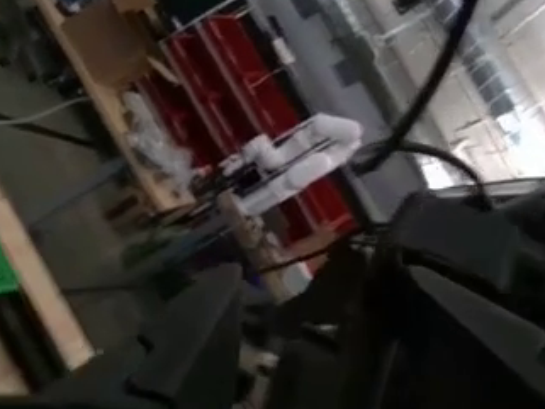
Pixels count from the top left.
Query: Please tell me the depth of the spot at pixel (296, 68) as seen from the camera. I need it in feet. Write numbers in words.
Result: Fifteen feet.
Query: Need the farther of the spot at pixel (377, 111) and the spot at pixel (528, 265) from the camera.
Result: The spot at pixel (377, 111).
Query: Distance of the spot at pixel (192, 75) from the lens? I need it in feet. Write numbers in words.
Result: Fourteen feet.
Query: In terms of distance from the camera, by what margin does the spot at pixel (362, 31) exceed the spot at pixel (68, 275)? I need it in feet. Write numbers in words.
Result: Six feet.
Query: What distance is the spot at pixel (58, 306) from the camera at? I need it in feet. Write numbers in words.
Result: Three feet.
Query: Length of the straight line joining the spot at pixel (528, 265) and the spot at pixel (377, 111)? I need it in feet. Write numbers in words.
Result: Fifteen feet.
